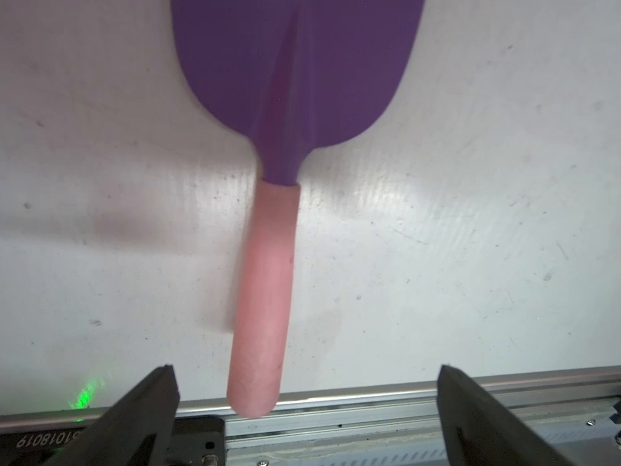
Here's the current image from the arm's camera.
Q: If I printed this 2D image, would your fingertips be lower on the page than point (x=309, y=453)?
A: no
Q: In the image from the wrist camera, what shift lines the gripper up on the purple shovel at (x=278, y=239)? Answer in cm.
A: left: 1.0 cm, up: 3.6 cm
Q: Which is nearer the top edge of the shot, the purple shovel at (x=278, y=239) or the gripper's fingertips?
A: the purple shovel at (x=278, y=239)
